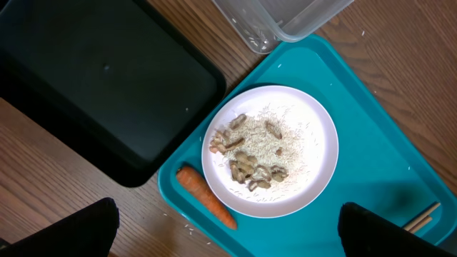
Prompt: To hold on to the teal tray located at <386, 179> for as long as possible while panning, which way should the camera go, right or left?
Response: Right.

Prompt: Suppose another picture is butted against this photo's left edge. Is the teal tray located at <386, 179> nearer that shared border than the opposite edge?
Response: No.

